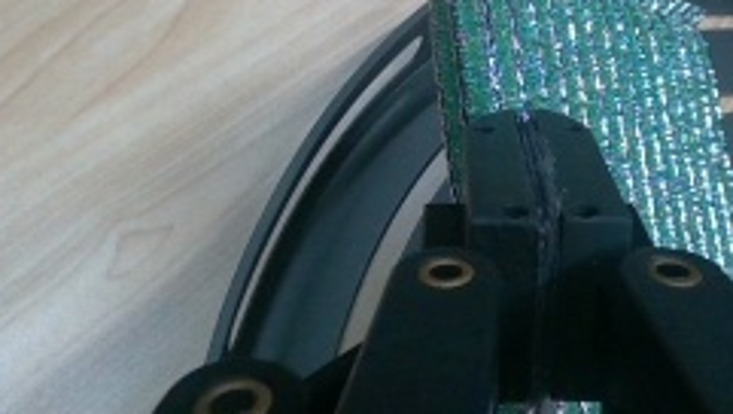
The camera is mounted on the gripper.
Input: From where this photo was taken, how far away is the flat green-and-silver foil pouch at (576, 56)?
[A] 0.316 m [B] 0.146 m [C] 0.068 m
Output: B
Input: Figure out whether the spot at (628, 382) or the spot at (196, 35) is nearer the camera.
[A] the spot at (628, 382) [B] the spot at (196, 35)
Output: A
Input: depth from camera for the spot at (132, 101)
[A] 0.223 m [B] 0.472 m
Output: A
Input: Is it the case that the spot at (71, 53) is closer to the camera than the spot at (558, 397)?
[A] Yes [B] No
Output: B
Input: Is the spot at (320, 269) further back in the scene than the spot at (603, 68)?
[A] Yes [B] No
Output: A
